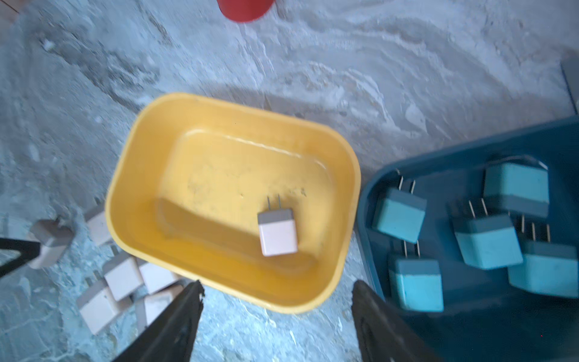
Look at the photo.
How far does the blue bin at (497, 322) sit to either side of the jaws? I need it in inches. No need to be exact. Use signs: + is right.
9
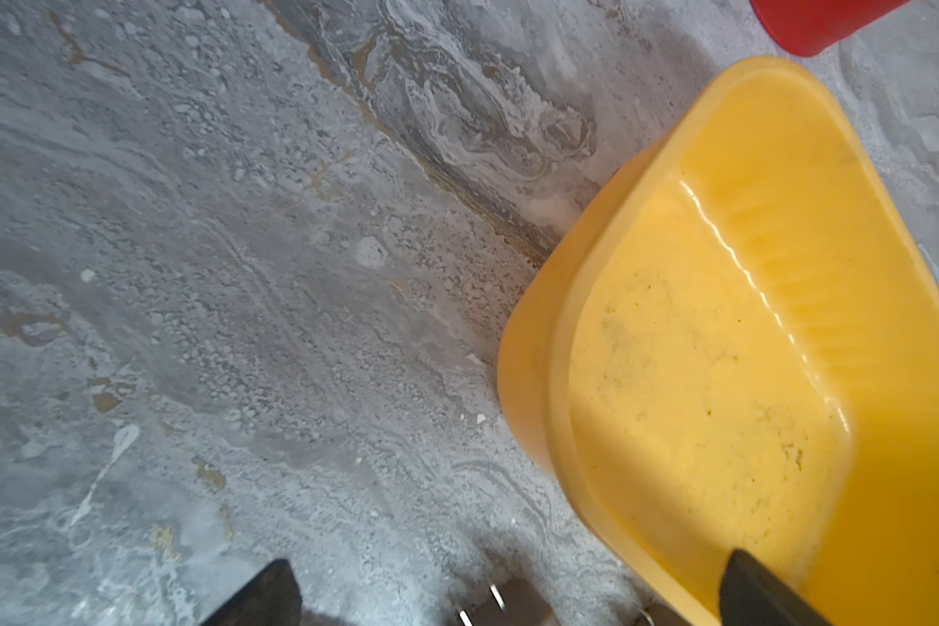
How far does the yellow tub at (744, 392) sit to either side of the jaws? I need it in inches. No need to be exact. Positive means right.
5
